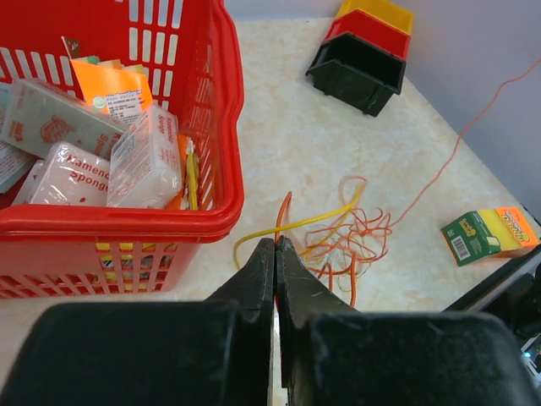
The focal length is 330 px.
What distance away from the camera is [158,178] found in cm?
24.8

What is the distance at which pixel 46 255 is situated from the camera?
22.8 cm

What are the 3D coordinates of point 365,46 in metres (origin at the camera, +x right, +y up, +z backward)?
(0.188, 0.327, -0.681)

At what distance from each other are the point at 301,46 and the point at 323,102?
0.582ft

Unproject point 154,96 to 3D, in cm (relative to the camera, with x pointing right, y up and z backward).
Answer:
(-16.8, 14.8, -45.7)

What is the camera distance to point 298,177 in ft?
1.79

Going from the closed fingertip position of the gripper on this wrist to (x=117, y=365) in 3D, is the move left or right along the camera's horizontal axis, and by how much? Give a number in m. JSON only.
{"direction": "left", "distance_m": 0.016}

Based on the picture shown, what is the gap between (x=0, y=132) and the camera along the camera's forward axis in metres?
0.32

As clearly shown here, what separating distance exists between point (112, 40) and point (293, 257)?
39.2 centimetres

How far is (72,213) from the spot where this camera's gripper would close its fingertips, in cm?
10.9

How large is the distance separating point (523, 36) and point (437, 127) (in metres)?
0.22

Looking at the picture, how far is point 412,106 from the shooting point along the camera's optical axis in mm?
753

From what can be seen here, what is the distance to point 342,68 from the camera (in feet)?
2.03

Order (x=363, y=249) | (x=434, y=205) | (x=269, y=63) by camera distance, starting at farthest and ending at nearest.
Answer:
(x=269, y=63)
(x=434, y=205)
(x=363, y=249)

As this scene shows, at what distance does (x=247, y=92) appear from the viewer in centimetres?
61.7

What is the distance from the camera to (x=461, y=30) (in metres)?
0.74

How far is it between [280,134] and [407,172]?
0.841 ft

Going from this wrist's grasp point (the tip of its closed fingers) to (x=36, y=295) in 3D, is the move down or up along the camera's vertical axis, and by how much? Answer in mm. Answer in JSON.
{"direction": "down", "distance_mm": 76}

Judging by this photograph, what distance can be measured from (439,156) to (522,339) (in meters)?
0.36

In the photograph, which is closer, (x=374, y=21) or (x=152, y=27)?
(x=152, y=27)

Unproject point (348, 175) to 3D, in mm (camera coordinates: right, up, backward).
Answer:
(130, 49, -581)

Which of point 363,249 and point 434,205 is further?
point 434,205

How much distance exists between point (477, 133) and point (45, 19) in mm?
832

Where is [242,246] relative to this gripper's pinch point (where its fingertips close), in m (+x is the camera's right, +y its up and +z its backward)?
(-0.046, -0.040, -0.305)

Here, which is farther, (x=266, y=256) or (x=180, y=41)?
(x=180, y=41)

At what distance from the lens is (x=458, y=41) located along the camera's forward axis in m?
0.75

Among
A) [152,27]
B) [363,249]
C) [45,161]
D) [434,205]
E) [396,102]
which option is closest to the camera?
[45,161]
